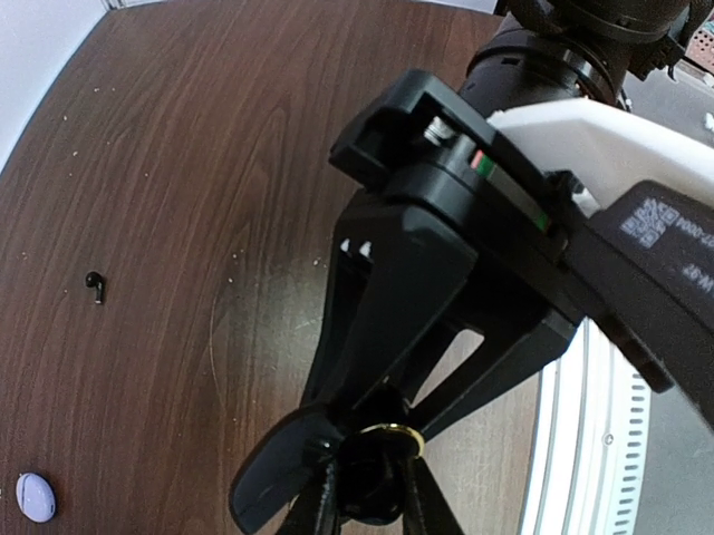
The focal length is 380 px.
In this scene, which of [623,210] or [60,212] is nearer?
[623,210]

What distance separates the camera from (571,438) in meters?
0.272

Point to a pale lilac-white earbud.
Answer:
(36, 497)

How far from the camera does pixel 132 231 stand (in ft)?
1.053

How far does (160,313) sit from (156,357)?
0.039 meters

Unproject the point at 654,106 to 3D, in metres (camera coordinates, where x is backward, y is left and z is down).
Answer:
(-0.396, -0.418, -0.251)

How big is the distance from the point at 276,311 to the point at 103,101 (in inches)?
15.19

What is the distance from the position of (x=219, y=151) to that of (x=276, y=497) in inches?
13.64

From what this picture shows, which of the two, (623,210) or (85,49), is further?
(85,49)

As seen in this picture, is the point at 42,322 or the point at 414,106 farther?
the point at 42,322

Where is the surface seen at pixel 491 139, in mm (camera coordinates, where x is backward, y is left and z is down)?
(-82, -30, -33)

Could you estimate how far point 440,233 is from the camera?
8.0cm

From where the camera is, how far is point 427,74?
76mm

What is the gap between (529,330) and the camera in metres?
0.095

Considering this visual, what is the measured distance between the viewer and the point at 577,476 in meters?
0.262

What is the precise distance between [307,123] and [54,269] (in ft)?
1.041

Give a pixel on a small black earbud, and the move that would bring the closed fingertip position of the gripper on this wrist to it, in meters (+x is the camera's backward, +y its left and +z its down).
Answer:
[95,281], offset (-0.202, 0.260, -0.051)

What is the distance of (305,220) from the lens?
32.7cm

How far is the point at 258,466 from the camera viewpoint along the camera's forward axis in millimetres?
88
